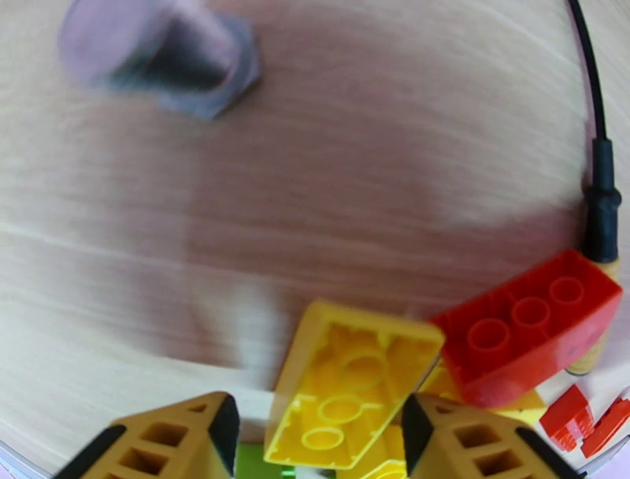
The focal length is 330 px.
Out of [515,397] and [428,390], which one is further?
[428,390]

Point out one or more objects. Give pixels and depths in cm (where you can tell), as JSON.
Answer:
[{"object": "upturned yellow lego", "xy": [346, 385], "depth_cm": 8.1}, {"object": "screwdriver", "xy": [602, 189]}, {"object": "red lego", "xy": [527, 330], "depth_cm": 7.6}]

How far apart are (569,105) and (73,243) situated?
163 millimetres

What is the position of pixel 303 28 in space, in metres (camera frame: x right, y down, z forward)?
(-0.003, -0.050, 0.064)

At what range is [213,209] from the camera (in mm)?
81

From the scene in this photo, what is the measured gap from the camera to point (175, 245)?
84mm

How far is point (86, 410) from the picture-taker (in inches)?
4.47

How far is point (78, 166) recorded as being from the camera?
72 millimetres

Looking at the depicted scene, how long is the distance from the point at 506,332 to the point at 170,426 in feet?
0.309

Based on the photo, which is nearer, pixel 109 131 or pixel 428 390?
pixel 109 131

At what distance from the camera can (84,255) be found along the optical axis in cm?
8.3

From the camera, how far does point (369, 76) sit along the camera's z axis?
7.0 cm

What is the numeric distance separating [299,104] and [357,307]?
0.058m

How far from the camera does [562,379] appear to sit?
129 millimetres

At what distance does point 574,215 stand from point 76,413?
0.777 ft

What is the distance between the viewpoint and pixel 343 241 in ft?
0.284

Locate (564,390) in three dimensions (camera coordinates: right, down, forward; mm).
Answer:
(145, 84, 135)
